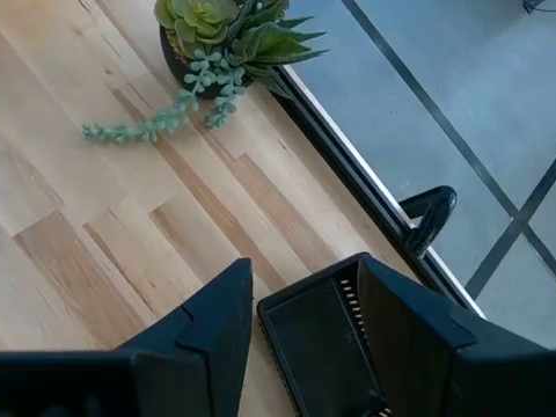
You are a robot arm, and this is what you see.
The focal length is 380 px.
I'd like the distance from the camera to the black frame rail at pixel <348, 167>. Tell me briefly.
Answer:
Approximately 0.41 m.
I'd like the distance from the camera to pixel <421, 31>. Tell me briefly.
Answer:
Approximately 1.99 m.
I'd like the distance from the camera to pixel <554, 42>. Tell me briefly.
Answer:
Approximately 2.46 m.
